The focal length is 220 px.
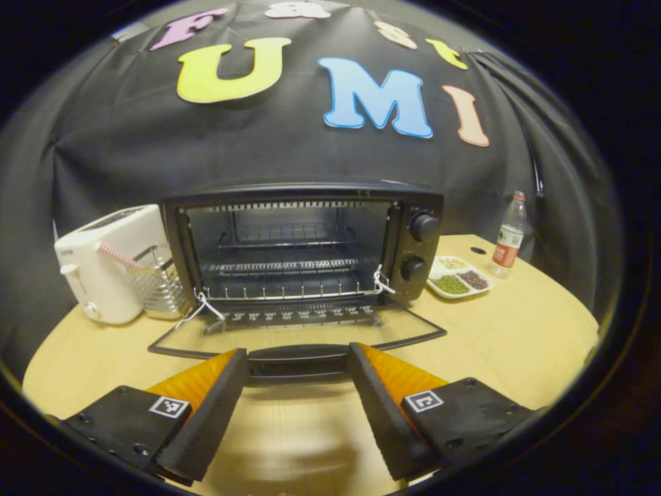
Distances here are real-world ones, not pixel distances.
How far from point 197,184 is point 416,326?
601mm

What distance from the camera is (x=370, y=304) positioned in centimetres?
34.6

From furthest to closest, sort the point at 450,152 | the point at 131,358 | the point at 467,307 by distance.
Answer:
the point at 450,152, the point at 467,307, the point at 131,358

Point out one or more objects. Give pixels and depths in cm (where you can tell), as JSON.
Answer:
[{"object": "electric oven", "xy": [303, 248]}, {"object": "ribbed metal holder", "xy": [159, 282], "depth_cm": 25.7}, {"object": "wooden table", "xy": [503, 331]}]

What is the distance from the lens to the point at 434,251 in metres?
0.307

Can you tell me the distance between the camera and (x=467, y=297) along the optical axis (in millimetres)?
375

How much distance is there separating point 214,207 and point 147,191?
1.434ft

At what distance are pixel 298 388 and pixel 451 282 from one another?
375 millimetres

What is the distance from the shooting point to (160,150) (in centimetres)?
39.8

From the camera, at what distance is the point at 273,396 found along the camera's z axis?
0.593 feet

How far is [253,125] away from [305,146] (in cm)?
15.1

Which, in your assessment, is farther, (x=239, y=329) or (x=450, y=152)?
(x=450, y=152)

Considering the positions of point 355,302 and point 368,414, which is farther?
point 355,302

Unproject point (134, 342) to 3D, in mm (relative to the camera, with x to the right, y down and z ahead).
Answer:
(-294, 170, 208)

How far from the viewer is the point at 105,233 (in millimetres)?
187

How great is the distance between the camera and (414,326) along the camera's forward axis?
305mm

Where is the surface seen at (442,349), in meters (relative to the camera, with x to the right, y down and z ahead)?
(0.167, 0.158, 0.254)

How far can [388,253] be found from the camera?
0.298 m
